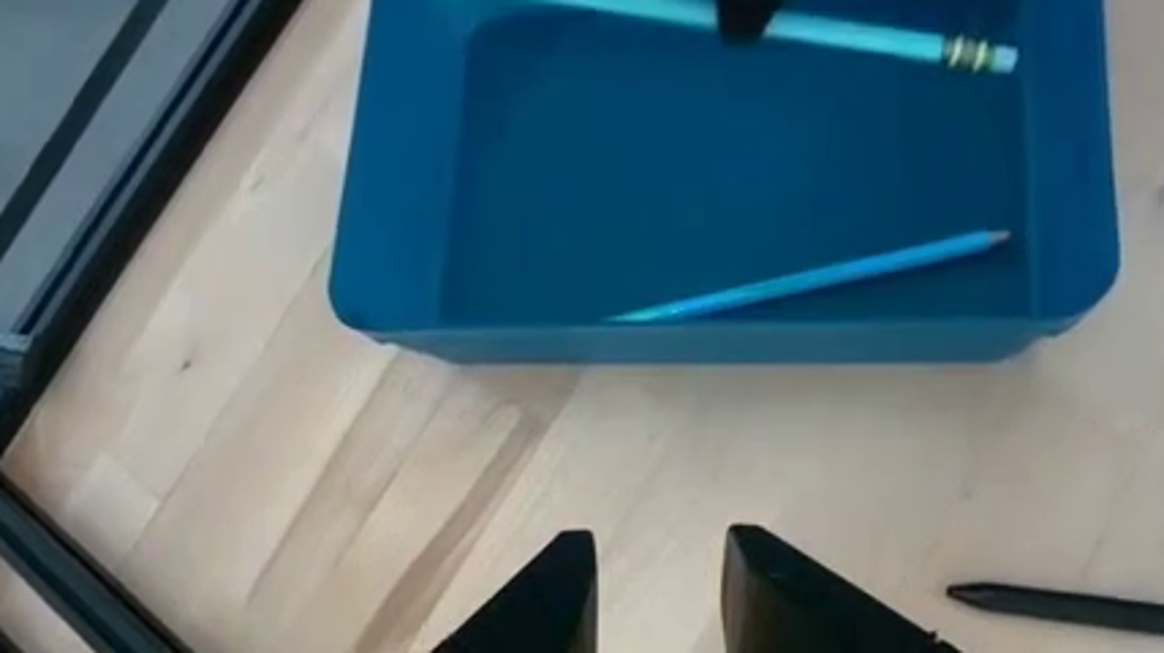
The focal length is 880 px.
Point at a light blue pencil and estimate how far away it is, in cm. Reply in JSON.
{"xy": [814, 34], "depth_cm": 35.8}
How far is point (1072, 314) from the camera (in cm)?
25.0
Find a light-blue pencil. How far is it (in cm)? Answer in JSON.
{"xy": [833, 276], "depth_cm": 33.3}
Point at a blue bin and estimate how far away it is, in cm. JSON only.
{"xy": [610, 167], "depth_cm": 37.5}
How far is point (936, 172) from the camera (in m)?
0.33
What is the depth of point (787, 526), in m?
0.32
